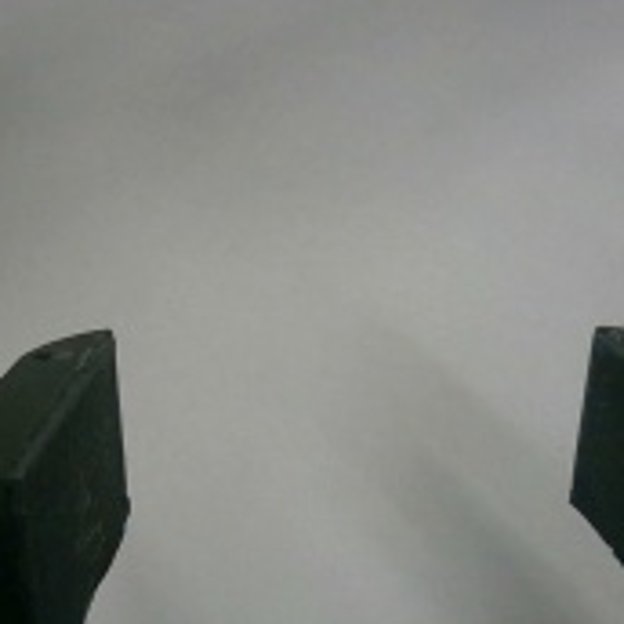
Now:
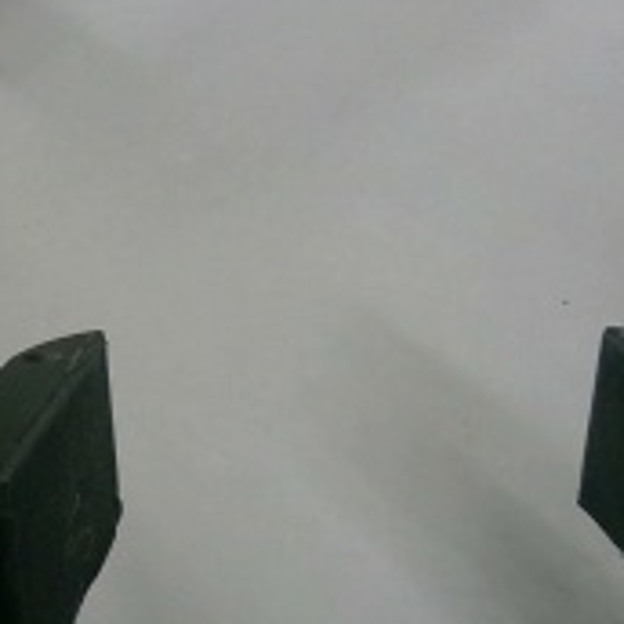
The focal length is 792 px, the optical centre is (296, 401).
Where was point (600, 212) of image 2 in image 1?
out of view
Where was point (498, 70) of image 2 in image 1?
[601, 96]
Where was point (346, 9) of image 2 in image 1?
[443, 24]
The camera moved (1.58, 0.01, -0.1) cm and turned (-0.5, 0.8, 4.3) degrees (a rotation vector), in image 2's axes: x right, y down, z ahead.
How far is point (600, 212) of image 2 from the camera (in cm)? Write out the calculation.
Match in image 1: out of view, so can't triangulate
Depth by eye ~ 16.4 cm
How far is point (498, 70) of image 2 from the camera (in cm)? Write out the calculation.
Match in image 1: (601, 96)
Lens distortion: small
With the camera's turn undone = (601, 96) rotated by (0.5, -0.8, -4.3) degrees = (566, 68)
Parallax in x = 566 - 498 = 68 px
Pixels from centre = 566 - 296 = 270 px
Depth = (focal length * move right - pixels from centre * move ahead) / parallax = (792 * 1.58 - 270 * (-0.1)) / 68 = (1251.36 - (-27)) / 68 = 1278.36 / 68 = 18.8 cm
